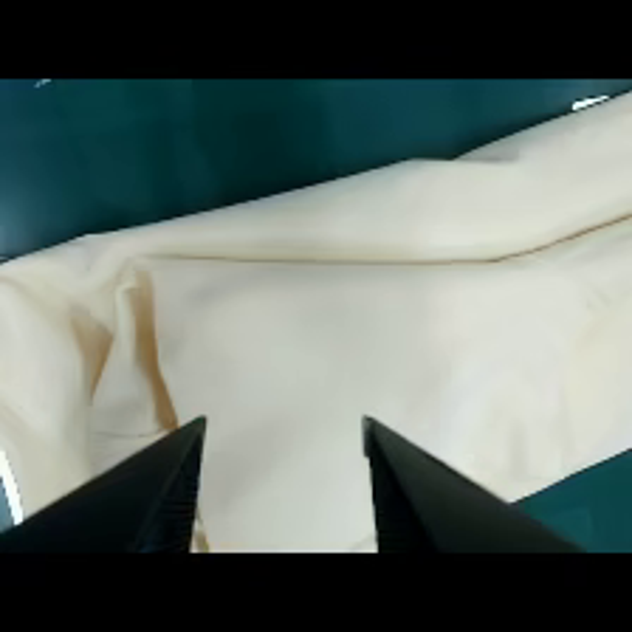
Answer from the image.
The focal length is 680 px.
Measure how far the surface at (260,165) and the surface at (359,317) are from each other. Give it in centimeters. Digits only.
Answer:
7
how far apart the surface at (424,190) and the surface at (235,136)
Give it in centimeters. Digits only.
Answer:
8
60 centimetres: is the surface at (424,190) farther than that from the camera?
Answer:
no
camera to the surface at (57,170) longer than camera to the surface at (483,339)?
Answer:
no
